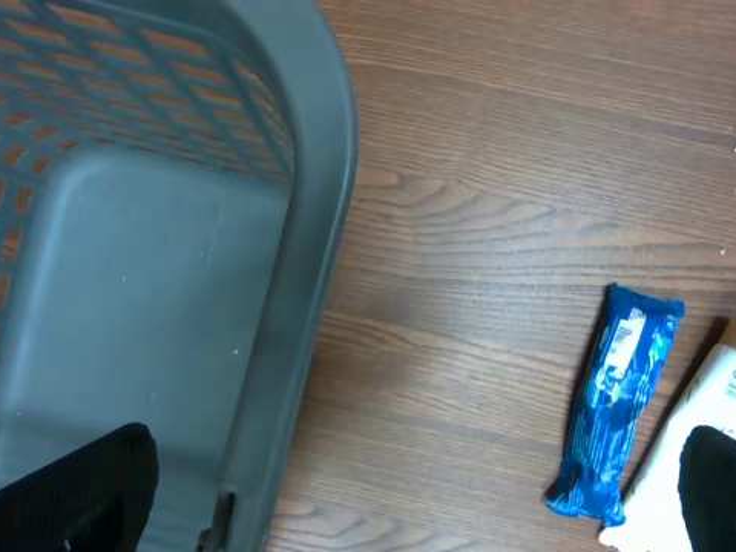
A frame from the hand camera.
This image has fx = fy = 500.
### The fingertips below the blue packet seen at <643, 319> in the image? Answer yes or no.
yes

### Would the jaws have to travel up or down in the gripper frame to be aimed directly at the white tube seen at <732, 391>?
down

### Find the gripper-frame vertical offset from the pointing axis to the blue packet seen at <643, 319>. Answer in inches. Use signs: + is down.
+5.0

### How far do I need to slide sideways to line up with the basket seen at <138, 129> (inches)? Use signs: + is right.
-7.5

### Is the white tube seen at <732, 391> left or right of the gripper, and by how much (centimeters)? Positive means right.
+24.2

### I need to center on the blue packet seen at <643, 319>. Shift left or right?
right

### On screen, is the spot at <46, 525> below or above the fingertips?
below

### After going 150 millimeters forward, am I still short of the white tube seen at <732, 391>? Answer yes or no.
yes

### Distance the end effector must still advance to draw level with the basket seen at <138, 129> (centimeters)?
28.5

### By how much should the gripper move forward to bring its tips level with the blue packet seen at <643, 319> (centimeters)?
26.2

